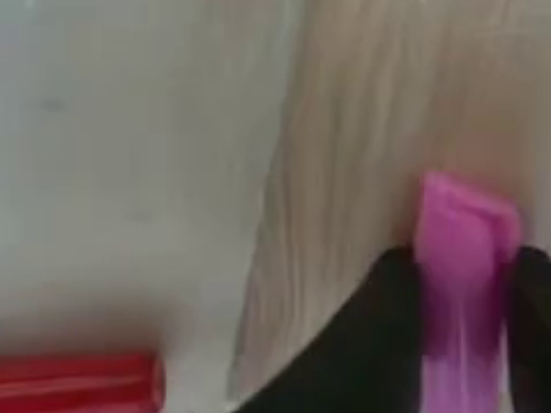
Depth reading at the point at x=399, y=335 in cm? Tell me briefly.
Looking through the camera, the point at x=399, y=335 is about 7.8cm away.

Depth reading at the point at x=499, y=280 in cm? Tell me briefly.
Looking through the camera, the point at x=499, y=280 is about 9.9cm away.

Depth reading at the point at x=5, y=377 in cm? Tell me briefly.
Looking through the camera, the point at x=5, y=377 is about 11.2cm away.

